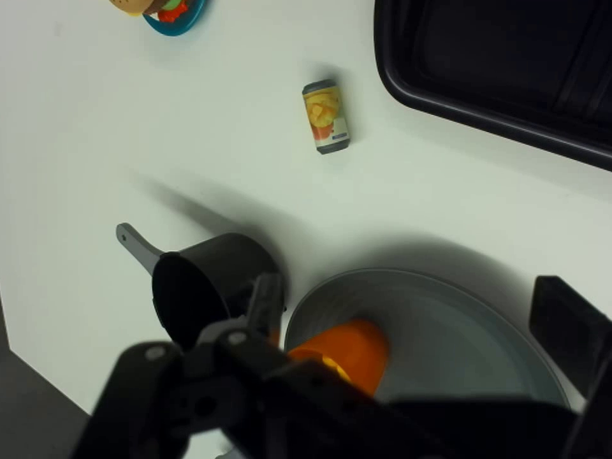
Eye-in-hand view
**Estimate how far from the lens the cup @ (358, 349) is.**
about 383 mm

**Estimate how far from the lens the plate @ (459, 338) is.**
about 383 mm

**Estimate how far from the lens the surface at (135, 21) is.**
about 456 mm

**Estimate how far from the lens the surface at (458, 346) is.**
about 386 mm

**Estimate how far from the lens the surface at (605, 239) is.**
about 301 mm

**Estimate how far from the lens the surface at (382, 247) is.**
about 393 mm

